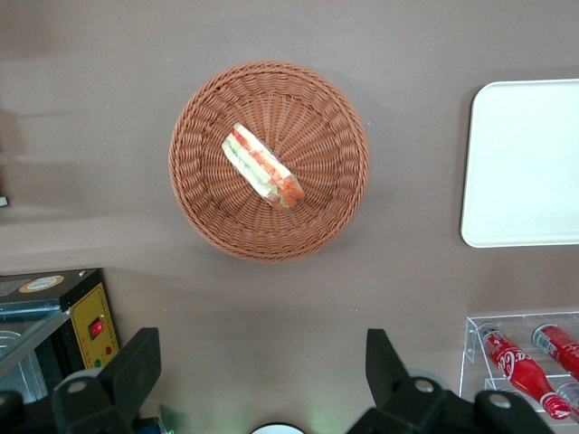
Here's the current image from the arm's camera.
Prompt: Which side of the gripper jaws is the sandwich on in the image, right or left?
Response: left

Prompt: So in this frame, is the gripper off to the left or the right of the basket near column 208, row 213?
Response: right

